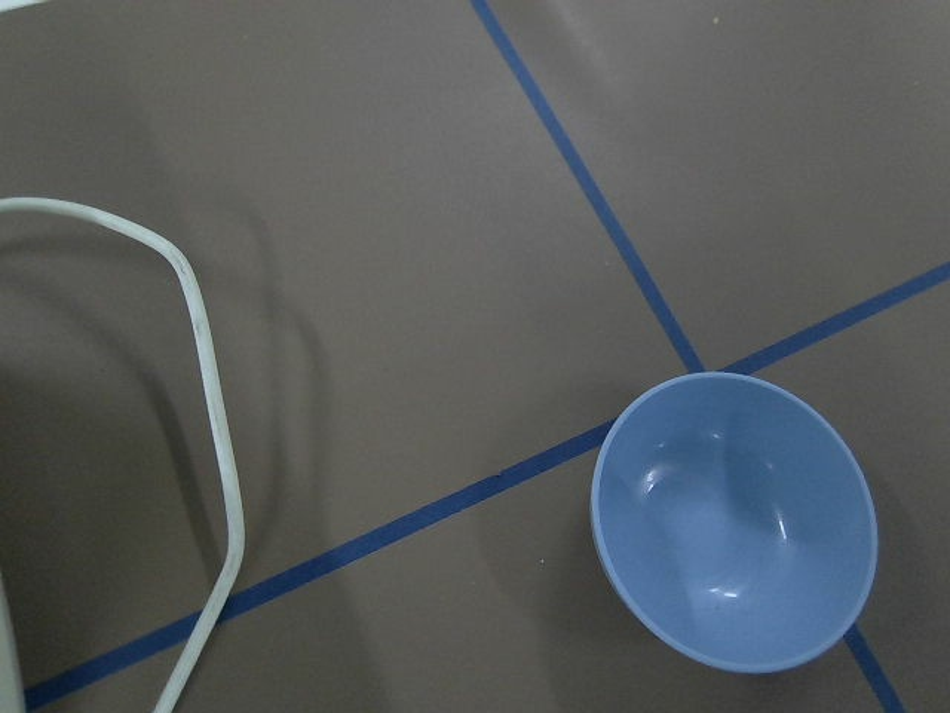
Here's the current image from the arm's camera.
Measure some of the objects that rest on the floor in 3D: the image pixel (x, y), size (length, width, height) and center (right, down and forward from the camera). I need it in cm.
- blue plastic bowl: [729, 516], [11.9, 11.2, 3.8], [11.0, 6.8, 30.5] cm

